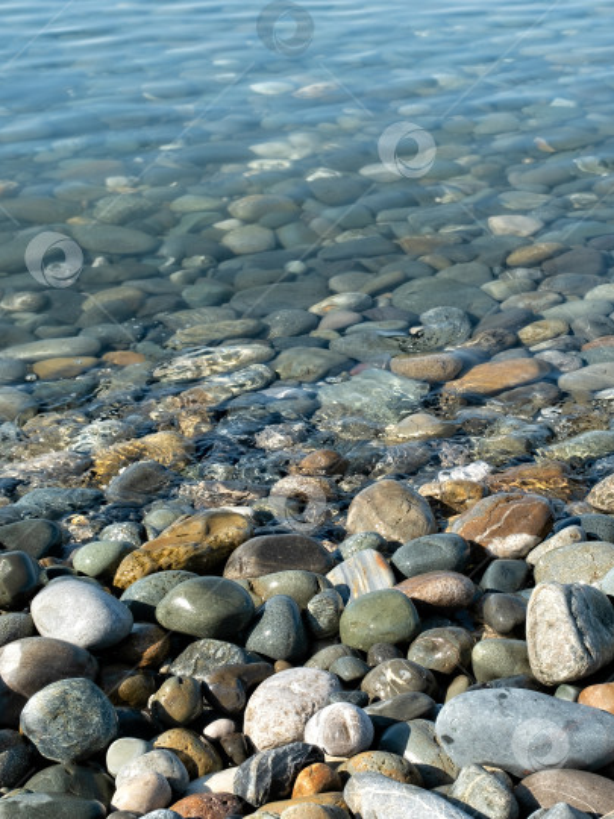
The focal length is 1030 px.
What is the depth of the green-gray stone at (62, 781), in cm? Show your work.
Edge pixels: (27, 780), (112, 794)
Physical span ≈ 23.5 cm
Apparent span = √((112 - 27)² + (794 - 780)²) = 86 px
Distance from the camera = focal length · physical span / apparent span = 1030 · 23.5 / 86 = 281.5 cm
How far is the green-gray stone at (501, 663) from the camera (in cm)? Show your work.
Edge pixels: (470, 660), (528, 660)
Physical span ≈ 18.2 cm
Apparent span = 528 - 470 = 58 px
Distance from the camera = focal length · physical span / apparent span = 1030 · 18.2 / 58 = 323.2 cm
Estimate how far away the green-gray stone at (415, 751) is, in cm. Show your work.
Edge pixels: (387, 728), (453, 781)
Physical span ≈ 23.7 cm
Apparent span = √((453 - 387)² + (781 - 728)²) = 85 px
Distance from the camera = focal length · physical span / apparent span = 1030 · 23.7 / 85 = 287.2 cm
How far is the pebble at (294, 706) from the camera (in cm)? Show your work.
Edge pixels: (318, 668), (255, 749)
Physical span ≈ 30.5 cm
Apparent span = √((318 - 255)² + (749 - 668)²) = 103 px
Distance from the camera = focal length · physical span / apparent span = 1030 · 30.5 / 103 = 305.0 cm
